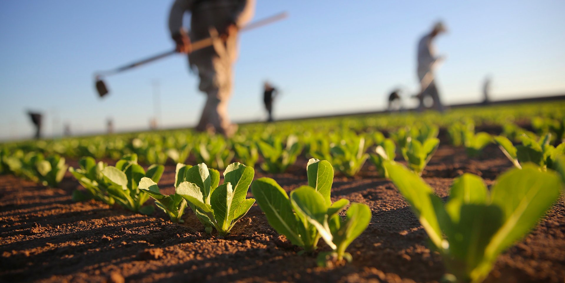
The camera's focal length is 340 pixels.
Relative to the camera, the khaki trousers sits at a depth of 3.09 metres.
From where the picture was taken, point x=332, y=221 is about 0.66 metres away.
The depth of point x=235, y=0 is 2.98 metres.
